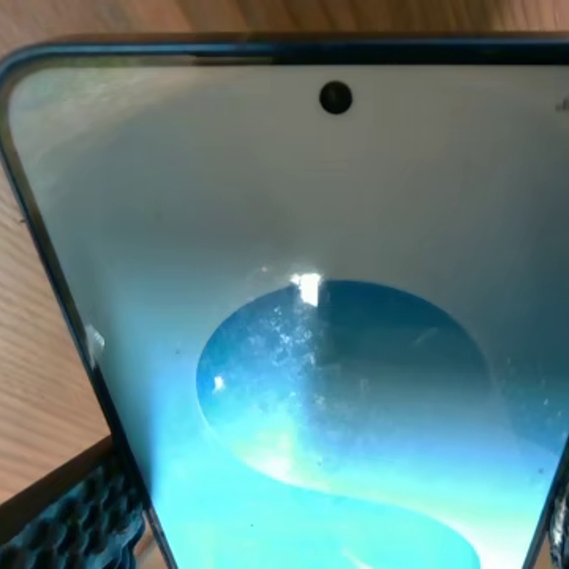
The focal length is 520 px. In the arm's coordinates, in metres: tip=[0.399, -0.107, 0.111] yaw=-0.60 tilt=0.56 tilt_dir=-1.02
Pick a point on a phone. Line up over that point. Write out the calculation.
Phone: pixel (342, 215)
Spot straight below the gripper: (346, 466)
Gap right in the picture ≈ 0.000 m
Gap up in the picture ≈ 0.053 m
Picture right, in the arm's axes = (cos(yaw), sin(yaw)) = (cos(-0.60), sin(-0.60)) = (0.825, -0.565)
Picture up, in the arm's axes = (-sin(yaw), cos(yaw)) = (0.565, 0.825)
Move = gap right × picture right + gap up × picture up = 0.000 × (0.825, -0.565) + 0.053 × (0.565, 0.825) = (0.030, 0.044) m
Target = tip + move = (0.399, -0.107) + (0.030, 0.044) = (0.429, -0.063) m
Length of the move = √(0.030² + 0.044²) = 0.053 m
Lined up already (within 0.02 m)? 0.053 ≥ 0.02, so no
